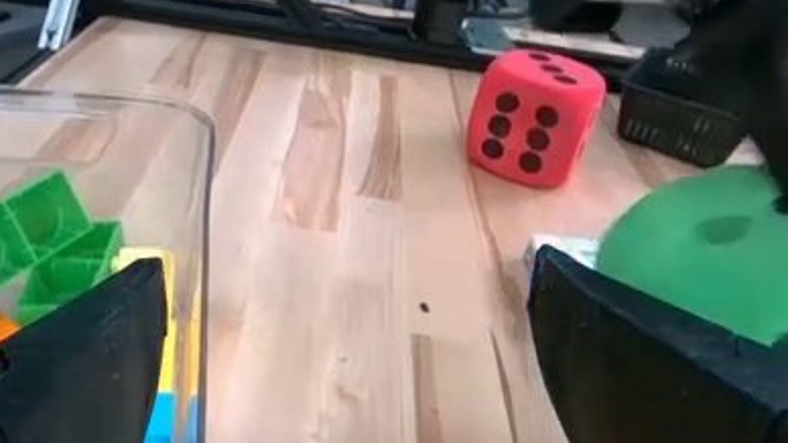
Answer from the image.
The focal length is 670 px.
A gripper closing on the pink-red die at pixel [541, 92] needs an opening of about 3.3 inches.
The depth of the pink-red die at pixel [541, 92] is 18.1 inches.
